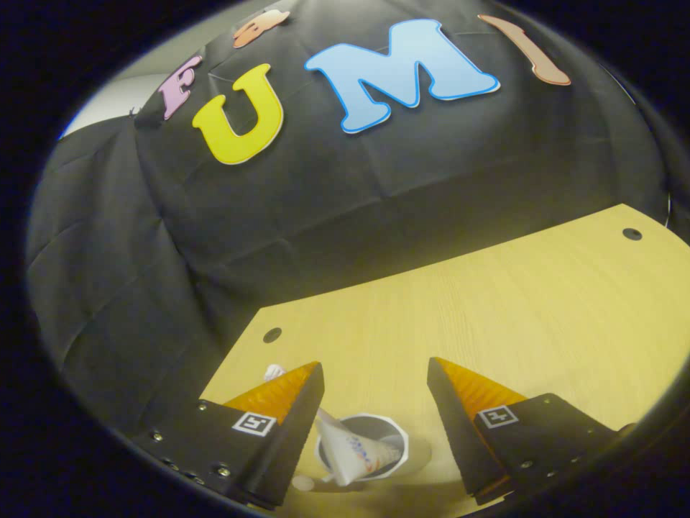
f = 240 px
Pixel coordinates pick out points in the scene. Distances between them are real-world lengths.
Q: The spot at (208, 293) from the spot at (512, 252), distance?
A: The distance is about 93.8 centimeters.
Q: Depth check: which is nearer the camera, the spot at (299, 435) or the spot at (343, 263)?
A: The spot at (299, 435), I think.
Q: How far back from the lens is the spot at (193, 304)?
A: About 70.9 centimeters from the camera.
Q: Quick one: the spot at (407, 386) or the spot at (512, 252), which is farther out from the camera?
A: The spot at (512, 252) is further away.
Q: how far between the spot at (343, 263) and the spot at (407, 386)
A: Just about 36.7 centimeters.
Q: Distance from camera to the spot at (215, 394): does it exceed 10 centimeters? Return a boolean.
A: true
